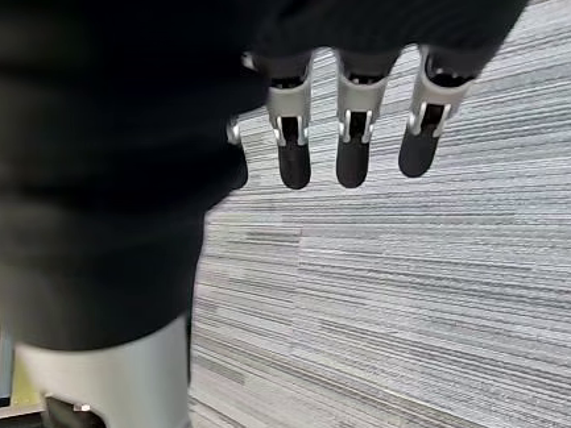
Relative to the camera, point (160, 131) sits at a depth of 52 millimeters.
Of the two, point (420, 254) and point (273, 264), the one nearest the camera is point (420, 254).
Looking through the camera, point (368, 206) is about 792 millimeters away.
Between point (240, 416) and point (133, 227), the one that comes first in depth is point (133, 227).
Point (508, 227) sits 618 millimeters from the camera.
